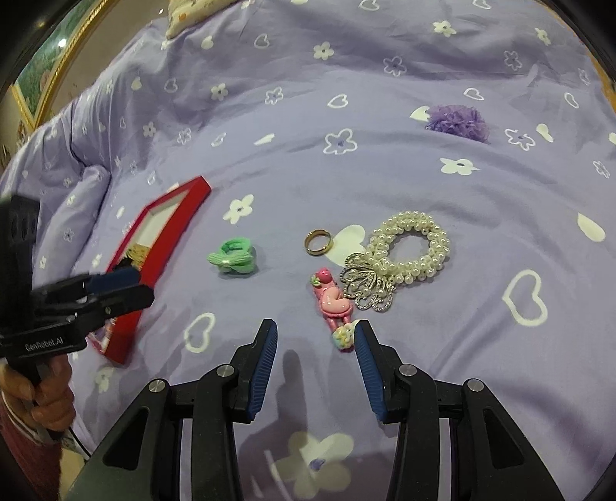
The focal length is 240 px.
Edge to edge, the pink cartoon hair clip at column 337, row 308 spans 2.0 centimetres.
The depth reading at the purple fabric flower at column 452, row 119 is 19.5 centimetres.
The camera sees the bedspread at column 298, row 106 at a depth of 35.7 centimetres.
